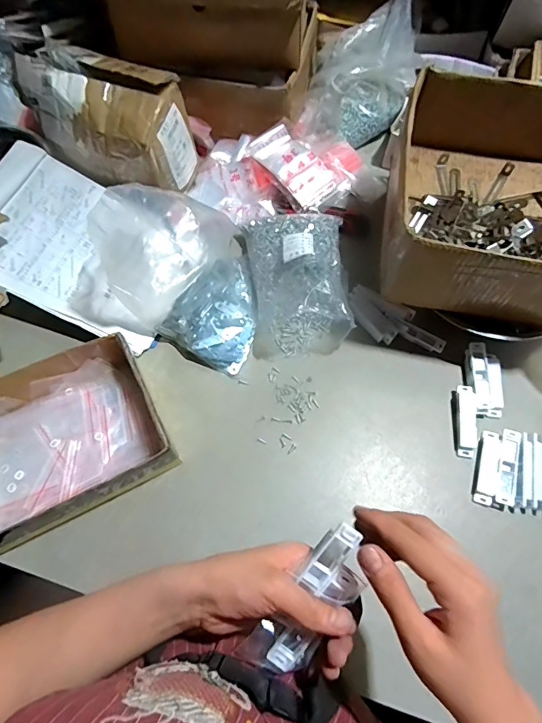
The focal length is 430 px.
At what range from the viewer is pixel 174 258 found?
57.3 cm

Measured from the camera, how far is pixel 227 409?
1.907 feet

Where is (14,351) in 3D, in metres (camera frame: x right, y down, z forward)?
(-0.375, -0.015, 0.633)

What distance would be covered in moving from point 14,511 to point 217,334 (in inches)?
12.55

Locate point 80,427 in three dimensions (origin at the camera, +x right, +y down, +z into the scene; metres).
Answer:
(-0.239, 0.082, 0.542)

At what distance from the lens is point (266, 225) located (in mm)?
648

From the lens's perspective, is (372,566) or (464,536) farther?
(464,536)

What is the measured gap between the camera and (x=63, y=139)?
64.0cm

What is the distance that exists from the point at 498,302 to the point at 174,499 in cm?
46.0

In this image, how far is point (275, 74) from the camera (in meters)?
0.699

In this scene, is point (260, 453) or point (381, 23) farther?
point (381, 23)

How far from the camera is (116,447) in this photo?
21.13 inches

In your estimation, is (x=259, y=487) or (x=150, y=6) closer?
(x=259, y=487)

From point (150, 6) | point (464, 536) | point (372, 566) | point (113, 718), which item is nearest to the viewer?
point (113, 718)

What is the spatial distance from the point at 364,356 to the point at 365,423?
9.8cm

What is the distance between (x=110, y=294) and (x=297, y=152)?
376mm

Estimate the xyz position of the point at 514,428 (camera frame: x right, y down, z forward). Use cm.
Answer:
(31.3, 8.6, 55.7)

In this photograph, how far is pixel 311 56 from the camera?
0.791m

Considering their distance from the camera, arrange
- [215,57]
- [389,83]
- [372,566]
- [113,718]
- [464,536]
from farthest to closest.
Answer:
[389,83]
[215,57]
[464,536]
[372,566]
[113,718]

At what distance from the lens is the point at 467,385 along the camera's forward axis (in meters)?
0.582

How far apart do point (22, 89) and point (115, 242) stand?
0.753ft

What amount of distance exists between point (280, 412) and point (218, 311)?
0.164 meters

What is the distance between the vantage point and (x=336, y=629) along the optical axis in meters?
0.318
